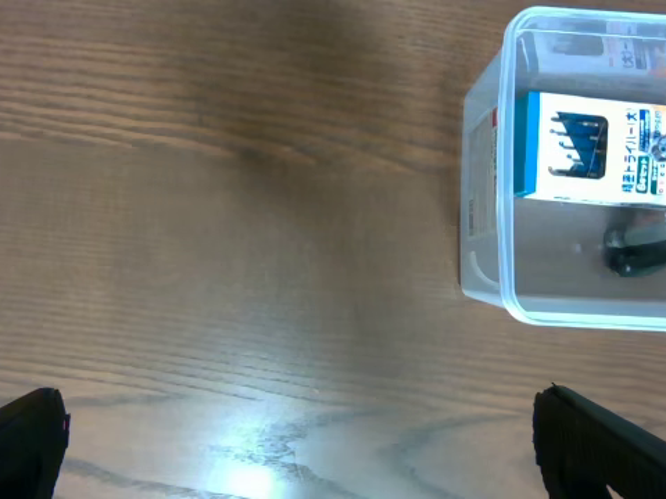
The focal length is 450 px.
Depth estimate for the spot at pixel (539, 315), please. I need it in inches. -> 10.0 inches.
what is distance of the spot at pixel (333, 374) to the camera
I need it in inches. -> 13.3 inches.
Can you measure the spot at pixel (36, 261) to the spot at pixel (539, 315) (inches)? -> 13.4 inches.
